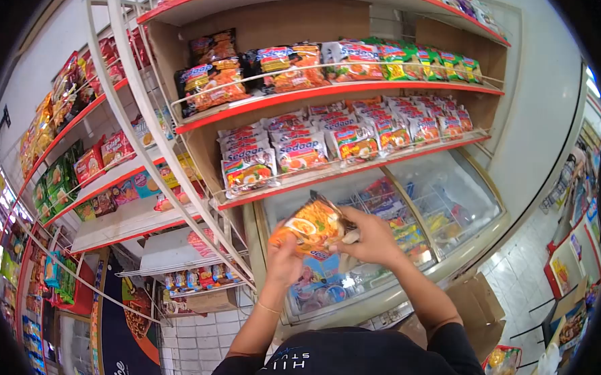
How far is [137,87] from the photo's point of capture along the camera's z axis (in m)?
0.22

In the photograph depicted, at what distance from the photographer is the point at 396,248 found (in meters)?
0.28

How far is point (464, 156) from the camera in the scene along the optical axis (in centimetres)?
85.8

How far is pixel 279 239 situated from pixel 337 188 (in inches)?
27.52

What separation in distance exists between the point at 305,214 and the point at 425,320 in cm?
30.7

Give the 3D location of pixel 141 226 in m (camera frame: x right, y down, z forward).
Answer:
(-0.658, 0.154, 0.660)

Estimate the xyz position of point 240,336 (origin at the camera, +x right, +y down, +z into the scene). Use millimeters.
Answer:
(-116, 285, 308)

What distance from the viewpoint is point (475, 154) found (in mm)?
800

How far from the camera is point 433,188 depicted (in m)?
0.94

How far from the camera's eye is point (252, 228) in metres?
0.67

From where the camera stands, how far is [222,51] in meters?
0.46

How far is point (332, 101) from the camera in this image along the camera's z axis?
27.38 inches

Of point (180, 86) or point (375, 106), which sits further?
point (375, 106)

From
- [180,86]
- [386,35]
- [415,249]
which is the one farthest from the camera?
[415,249]

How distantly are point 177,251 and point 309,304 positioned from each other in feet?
2.27

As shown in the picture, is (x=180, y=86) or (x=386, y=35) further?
(x=386, y=35)

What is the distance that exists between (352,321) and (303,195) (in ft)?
1.88

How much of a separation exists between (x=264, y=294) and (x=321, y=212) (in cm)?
18.0

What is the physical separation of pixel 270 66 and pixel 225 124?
35.5 centimetres

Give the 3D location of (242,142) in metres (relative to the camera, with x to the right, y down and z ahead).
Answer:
(-0.178, -0.141, 0.610)

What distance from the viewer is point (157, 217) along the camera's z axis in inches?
26.32

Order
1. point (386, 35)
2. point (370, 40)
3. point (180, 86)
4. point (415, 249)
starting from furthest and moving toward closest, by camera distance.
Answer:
1. point (415, 249)
2. point (386, 35)
3. point (370, 40)
4. point (180, 86)
